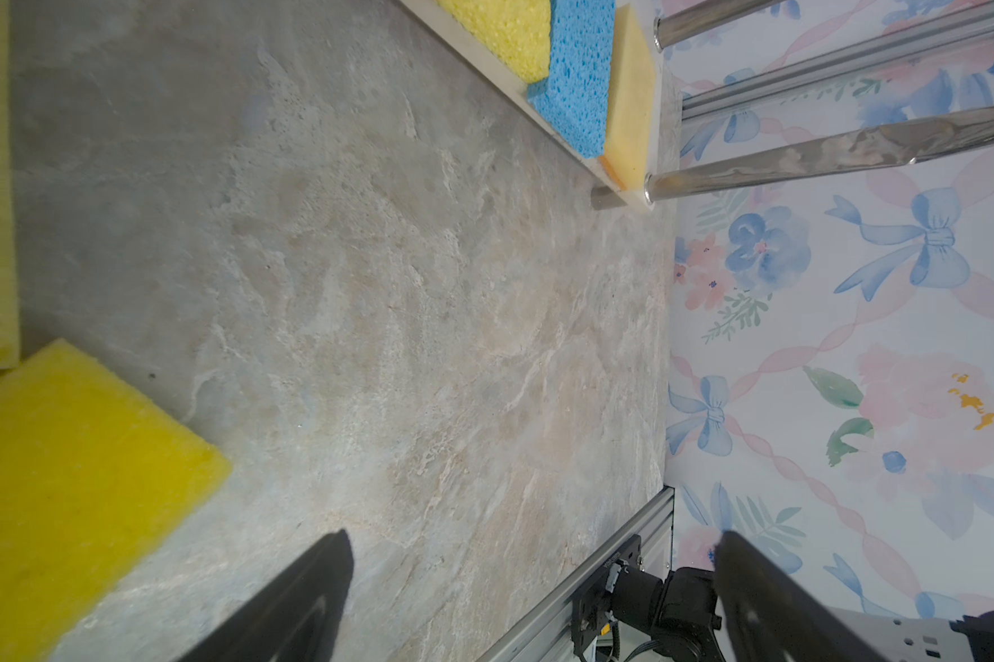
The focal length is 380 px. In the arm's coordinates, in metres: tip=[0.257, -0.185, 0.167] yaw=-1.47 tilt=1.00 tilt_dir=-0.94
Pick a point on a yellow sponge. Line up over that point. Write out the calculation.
Yellow sponge: at (88, 486)
Spot straight below the gripper: (272, 442)
Gap right in the picture ≈ -0.061 m
Gap up in the picture ≈ 0.004 m
Picture right, in the arm's axes = (cos(yaw), sin(yaw)) = (cos(-1.47), sin(-1.47)) = (0.101, -0.995)
Picture up, in the arm's axes = (-sin(yaw), cos(yaw)) = (0.995, 0.101)
Move = gap right · picture right + gap up · picture up = -0.061 · (0.101, -0.995) + 0.004 · (0.995, 0.101) = (-0.002, 0.061) m
Target = tip + move = (0.257, -0.185) + (-0.002, 0.061) = (0.255, -0.124) m
Length of the move = √((-0.002)² + 0.061²) = 0.061 m
Lined up already (within 0.02 m)? 0.061 ≥ 0.02, so no
